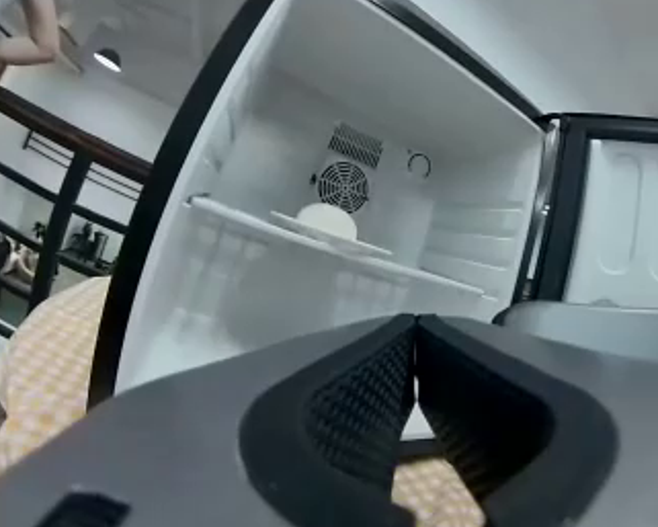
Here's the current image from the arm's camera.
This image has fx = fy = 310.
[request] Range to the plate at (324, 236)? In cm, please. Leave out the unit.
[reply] 32.0
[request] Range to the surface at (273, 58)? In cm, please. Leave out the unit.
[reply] 36.7
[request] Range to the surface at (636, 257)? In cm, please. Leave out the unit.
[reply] 24.3
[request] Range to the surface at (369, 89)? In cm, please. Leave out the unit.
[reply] 37.8
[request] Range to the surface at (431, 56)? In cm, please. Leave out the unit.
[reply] 26.9
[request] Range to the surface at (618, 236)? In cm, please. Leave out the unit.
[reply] 25.7
